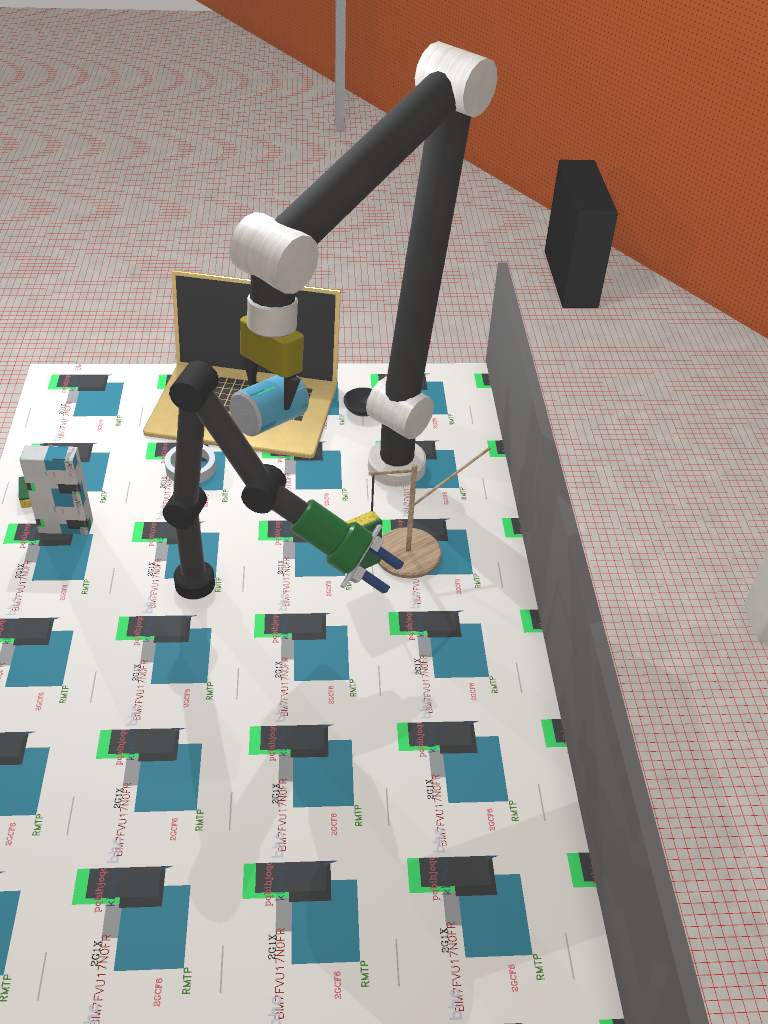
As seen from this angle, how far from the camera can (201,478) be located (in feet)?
6.754

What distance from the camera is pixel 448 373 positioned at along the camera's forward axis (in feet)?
7.724

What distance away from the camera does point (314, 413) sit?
2.215 metres

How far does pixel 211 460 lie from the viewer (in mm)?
2077

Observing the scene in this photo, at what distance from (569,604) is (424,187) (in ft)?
2.348

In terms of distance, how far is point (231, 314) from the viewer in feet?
7.315

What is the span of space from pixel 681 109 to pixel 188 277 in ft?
7.291

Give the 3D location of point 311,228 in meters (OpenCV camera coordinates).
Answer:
(-0.104, -0.408, 1.519)

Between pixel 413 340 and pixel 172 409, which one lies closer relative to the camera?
pixel 413 340

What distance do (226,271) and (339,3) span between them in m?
1.413

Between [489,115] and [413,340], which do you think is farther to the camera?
[489,115]

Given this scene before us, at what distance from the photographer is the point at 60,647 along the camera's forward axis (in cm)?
175.9

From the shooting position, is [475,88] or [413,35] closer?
[475,88]

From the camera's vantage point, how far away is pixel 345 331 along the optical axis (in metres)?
3.666

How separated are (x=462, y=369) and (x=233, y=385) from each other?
51.1 cm

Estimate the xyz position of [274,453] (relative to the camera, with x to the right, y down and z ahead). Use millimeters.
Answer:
(-221, -118, 2132)

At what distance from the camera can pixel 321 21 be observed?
5110 millimetres
